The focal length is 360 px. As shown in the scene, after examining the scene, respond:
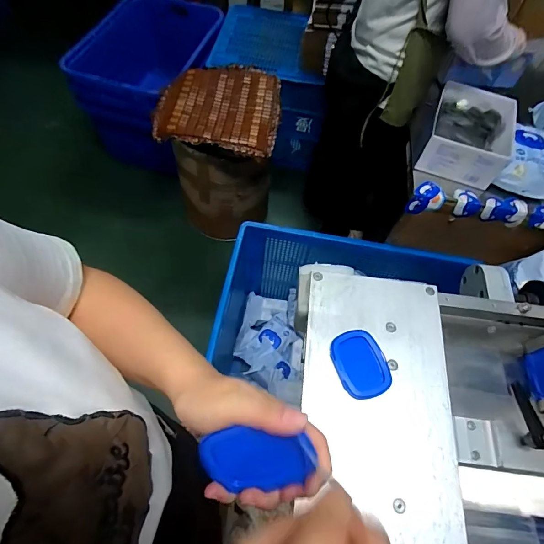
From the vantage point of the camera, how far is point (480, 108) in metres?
0.964

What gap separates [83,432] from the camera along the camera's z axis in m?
0.216

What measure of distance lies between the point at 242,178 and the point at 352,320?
2.961ft

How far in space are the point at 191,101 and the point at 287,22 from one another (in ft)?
2.636

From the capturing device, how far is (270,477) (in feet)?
0.851

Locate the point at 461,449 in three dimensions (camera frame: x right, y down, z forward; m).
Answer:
(0.219, 0.204, 0.410)

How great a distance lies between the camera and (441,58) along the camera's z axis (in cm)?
93.0

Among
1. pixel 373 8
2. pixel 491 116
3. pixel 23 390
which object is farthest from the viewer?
pixel 491 116

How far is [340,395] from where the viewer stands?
43.7cm

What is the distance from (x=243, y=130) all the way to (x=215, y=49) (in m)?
0.573

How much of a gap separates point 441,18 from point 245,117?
634 millimetres

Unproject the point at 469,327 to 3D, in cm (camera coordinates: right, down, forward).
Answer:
(29.7, 8.4, 53.4)

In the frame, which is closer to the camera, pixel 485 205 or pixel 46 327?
pixel 46 327

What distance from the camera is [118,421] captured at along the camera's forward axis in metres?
0.238

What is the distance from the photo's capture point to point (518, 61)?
106.5 centimetres

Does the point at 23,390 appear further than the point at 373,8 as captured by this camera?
No

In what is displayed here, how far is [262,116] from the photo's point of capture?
1233 millimetres

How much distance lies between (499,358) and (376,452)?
0.801 ft

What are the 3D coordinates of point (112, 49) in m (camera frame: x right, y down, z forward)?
(-0.717, -1.001, 1.598)

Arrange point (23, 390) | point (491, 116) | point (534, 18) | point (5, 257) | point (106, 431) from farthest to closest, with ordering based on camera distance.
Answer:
point (534, 18)
point (491, 116)
point (5, 257)
point (106, 431)
point (23, 390)

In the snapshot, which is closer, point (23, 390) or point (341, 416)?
point (23, 390)

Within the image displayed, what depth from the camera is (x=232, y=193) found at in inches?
53.25

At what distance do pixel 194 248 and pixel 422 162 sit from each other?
1.161 m
